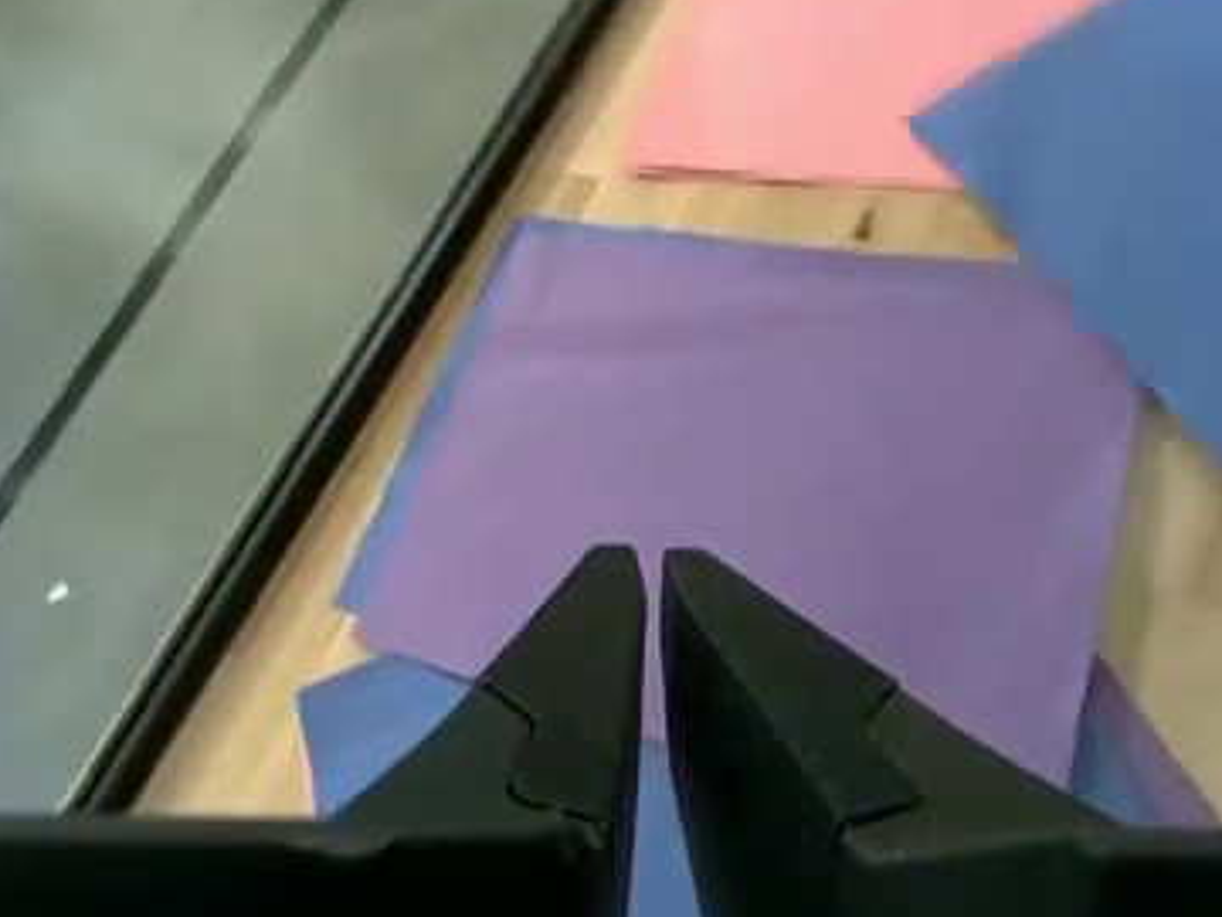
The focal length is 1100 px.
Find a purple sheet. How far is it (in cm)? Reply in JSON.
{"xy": [843, 416], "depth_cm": 46.7}
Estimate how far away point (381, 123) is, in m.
2.30
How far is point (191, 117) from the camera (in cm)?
263.4
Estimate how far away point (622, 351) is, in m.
0.53
